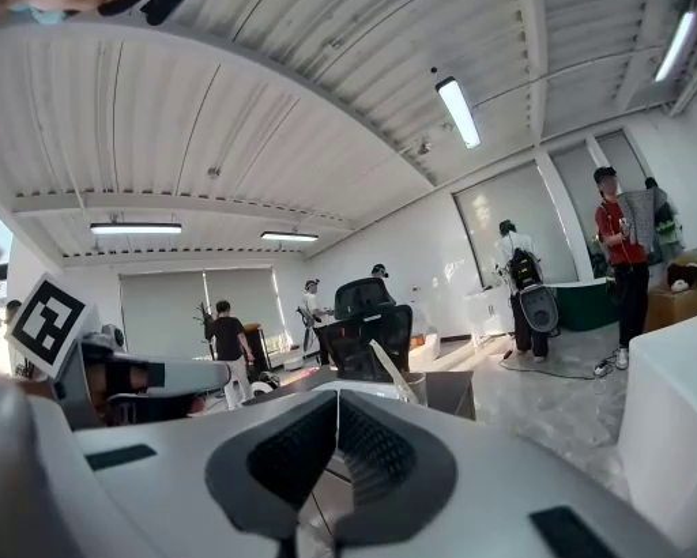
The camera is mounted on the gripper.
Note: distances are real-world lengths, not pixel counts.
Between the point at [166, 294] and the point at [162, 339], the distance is 2.9 feet.
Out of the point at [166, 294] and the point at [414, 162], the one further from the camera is the point at [166, 294].
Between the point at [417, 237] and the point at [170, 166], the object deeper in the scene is the point at [417, 237].
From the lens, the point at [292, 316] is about 14.9 feet away.
